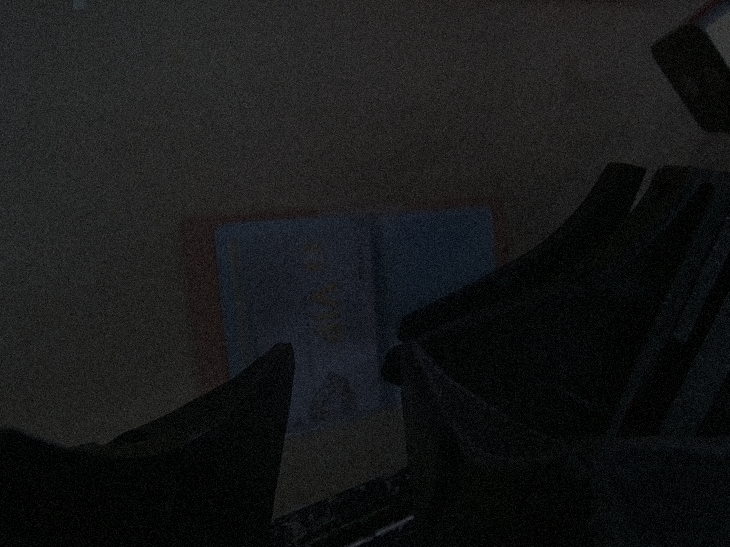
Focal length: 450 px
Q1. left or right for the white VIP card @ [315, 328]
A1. Left

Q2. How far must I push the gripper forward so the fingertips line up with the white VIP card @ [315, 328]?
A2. 3 cm

